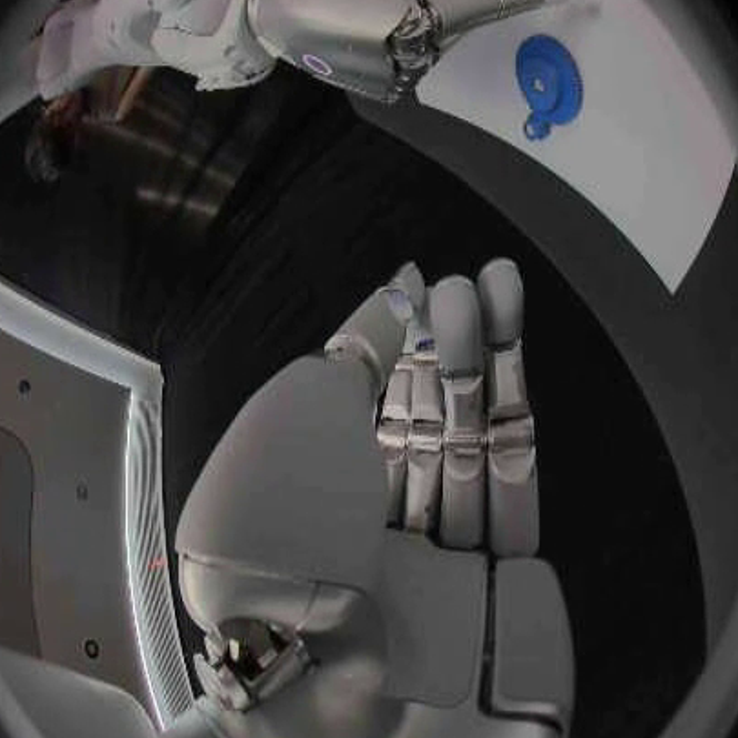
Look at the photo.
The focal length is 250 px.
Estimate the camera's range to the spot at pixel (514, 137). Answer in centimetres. 19.4
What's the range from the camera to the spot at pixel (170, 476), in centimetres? 93.6
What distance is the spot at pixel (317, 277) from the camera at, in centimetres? 73.9
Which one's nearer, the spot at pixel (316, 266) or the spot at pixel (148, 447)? spot at pixel (316, 266)
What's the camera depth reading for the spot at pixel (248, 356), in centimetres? 82.7
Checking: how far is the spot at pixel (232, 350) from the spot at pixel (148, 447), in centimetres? 74.2
